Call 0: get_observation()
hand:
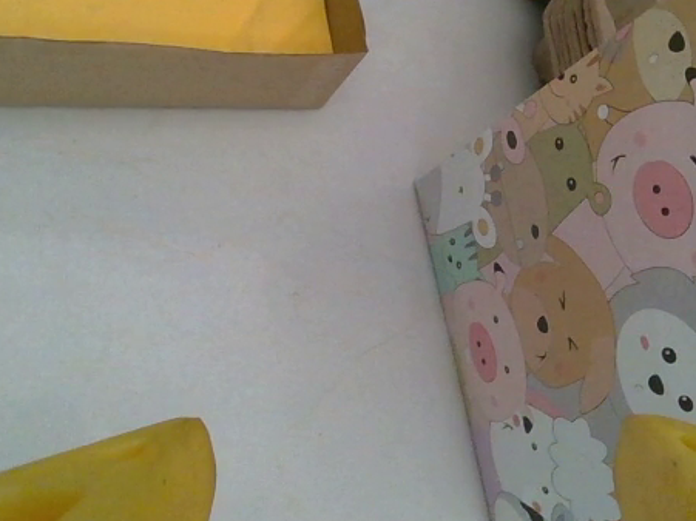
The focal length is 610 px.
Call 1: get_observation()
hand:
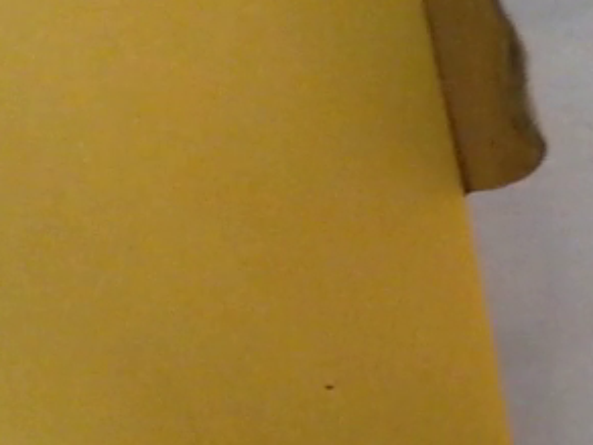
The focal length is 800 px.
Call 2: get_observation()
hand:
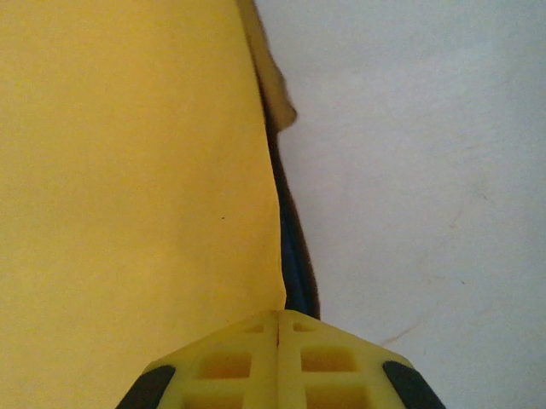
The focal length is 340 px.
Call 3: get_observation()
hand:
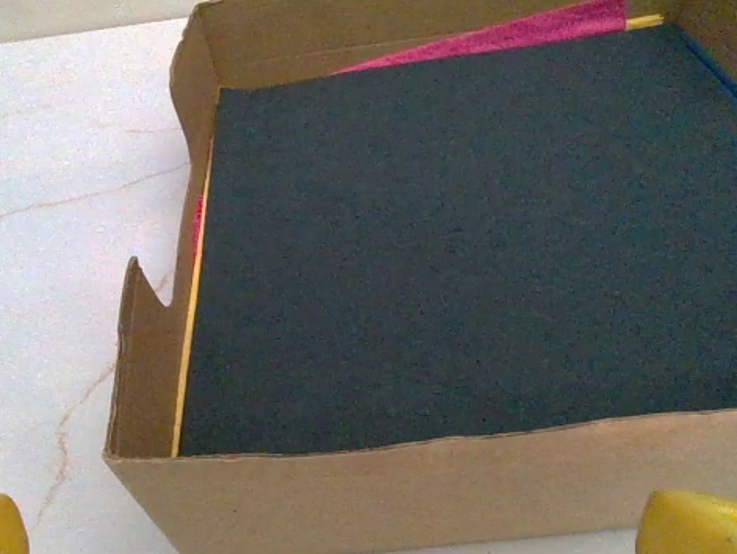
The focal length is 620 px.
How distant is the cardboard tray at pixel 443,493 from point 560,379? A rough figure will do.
6 cm
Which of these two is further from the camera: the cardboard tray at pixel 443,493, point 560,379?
point 560,379
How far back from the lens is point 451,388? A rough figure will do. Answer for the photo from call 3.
17 cm
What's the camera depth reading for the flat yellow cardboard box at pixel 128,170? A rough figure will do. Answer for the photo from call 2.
11 cm
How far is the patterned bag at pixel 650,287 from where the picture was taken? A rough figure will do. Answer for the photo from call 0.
20 cm
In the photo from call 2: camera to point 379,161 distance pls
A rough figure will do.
14 cm
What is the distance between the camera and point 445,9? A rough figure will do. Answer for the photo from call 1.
12 cm
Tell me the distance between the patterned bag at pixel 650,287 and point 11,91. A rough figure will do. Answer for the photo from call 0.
26 cm
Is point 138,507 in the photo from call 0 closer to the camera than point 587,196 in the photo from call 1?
yep
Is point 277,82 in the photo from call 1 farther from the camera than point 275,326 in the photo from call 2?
yep
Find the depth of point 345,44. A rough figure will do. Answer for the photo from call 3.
27 cm
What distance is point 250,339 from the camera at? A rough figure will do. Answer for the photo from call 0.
29 cm
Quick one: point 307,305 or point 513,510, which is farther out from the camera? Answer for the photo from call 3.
point 307,305
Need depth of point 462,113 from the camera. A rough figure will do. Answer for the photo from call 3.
25 cm
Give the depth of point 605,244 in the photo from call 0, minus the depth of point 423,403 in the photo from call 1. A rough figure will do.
10 cm
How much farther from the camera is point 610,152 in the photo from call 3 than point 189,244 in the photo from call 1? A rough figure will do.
11 cm
